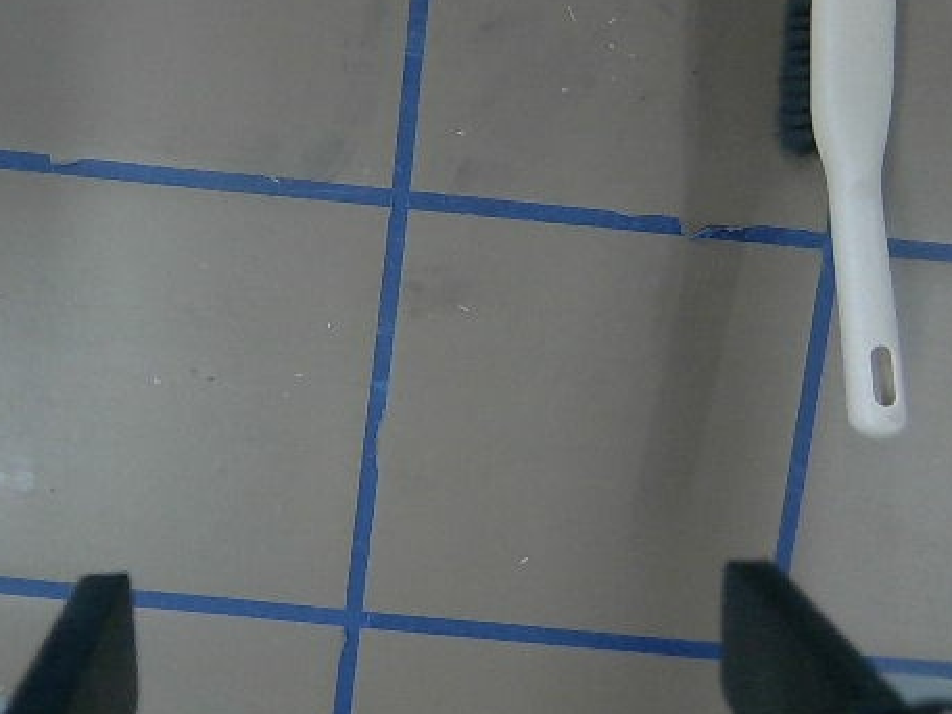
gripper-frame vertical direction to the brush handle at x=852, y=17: up
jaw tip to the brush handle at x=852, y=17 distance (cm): 41.0
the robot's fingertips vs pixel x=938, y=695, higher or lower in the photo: higher
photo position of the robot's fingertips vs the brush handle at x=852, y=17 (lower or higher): lower
